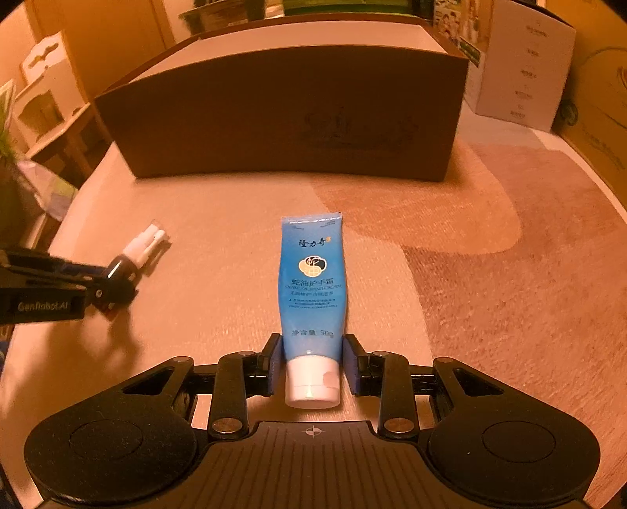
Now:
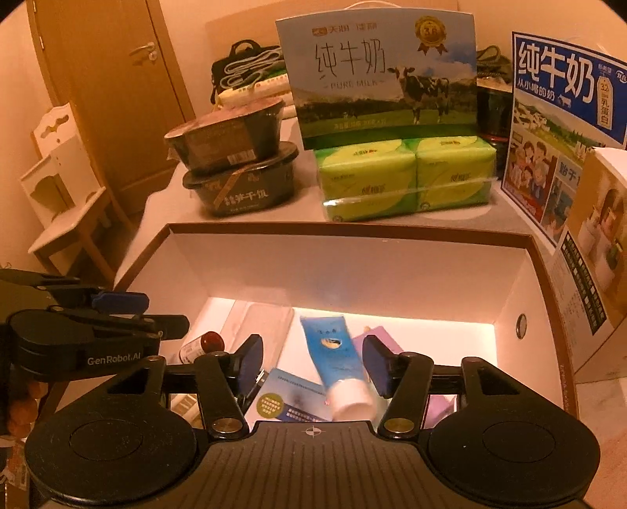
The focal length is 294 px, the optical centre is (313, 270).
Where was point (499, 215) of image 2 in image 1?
hidden
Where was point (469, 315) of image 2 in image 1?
hidden
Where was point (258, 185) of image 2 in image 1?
hidden
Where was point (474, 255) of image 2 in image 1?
[387, 29]
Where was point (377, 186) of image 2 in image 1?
hidden
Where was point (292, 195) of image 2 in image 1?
hidden
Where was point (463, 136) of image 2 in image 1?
[397, 13]
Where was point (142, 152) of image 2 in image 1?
[122, 76]
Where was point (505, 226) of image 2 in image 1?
hidden
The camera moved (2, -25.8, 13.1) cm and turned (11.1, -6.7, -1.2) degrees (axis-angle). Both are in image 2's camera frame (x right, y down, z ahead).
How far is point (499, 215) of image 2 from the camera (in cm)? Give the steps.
Same point in image 1: hidden, so can't triangulate
Estimated depth ≈ 37.5 cm
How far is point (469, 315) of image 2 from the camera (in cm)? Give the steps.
Same point in image 1: hidden, so can't triangulate
Estimated depth ≈ 25.7 cm
